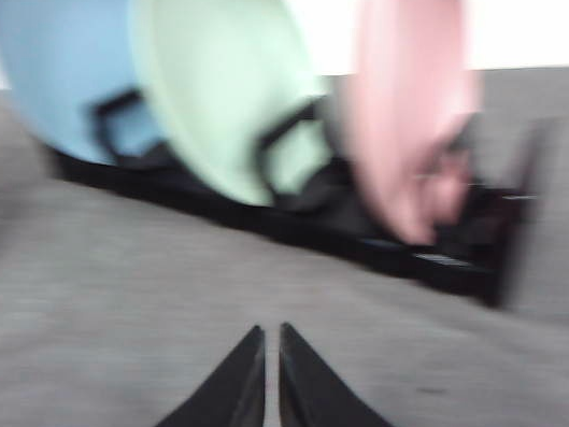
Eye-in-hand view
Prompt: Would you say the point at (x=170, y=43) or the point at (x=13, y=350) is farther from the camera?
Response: The point at (x=170, y=43), I'd say.

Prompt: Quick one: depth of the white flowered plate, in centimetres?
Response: The camera can't see the white flowered plate from here.

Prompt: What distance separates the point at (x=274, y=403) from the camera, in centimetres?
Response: The camera is 24.3 centimetres from the point at (x=274, y=403).

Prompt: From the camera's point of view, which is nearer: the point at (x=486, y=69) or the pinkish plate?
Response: The pinkish plate is nearer.

